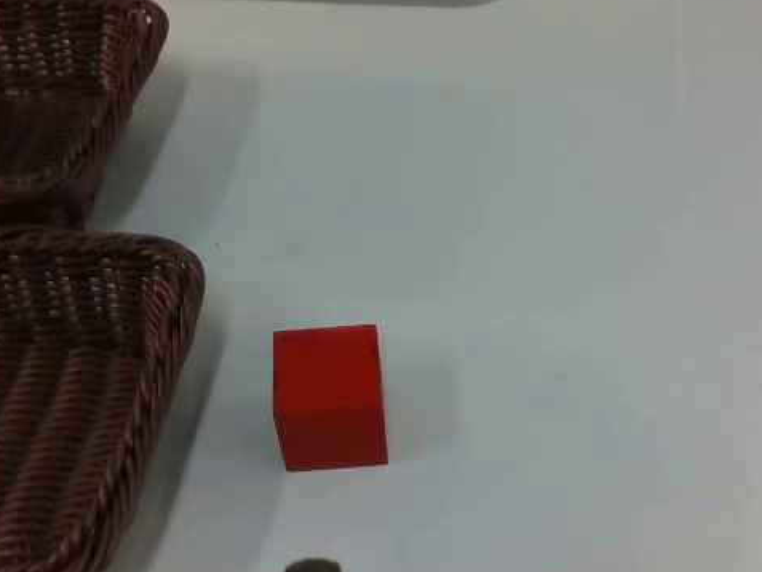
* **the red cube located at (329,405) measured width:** 4.8 cm
